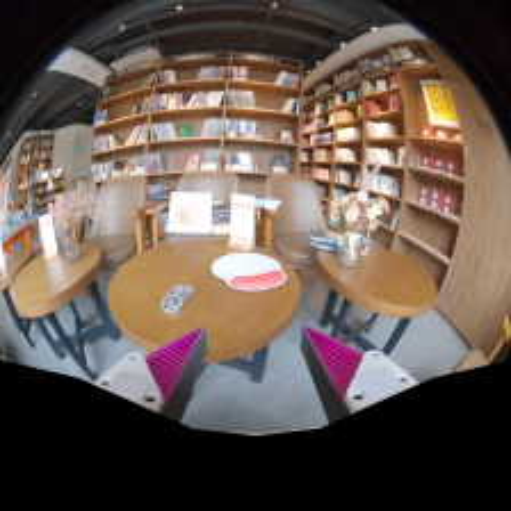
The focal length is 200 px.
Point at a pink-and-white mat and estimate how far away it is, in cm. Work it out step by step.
Position in the image: (249, 272)
Edge pixels: (213, 272), (284, 272)
Size in pixels = 284 − 213 = 71 px
Physical size ≈ 22.6 cm
Depth = focal length × physical size / size in pixels = 200 × 22.6 / 71 = 63.7 cm
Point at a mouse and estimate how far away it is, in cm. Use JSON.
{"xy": [176, 297], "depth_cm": 46.5}
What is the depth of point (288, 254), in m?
1.099
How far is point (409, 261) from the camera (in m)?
0.853
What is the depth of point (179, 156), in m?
2.130
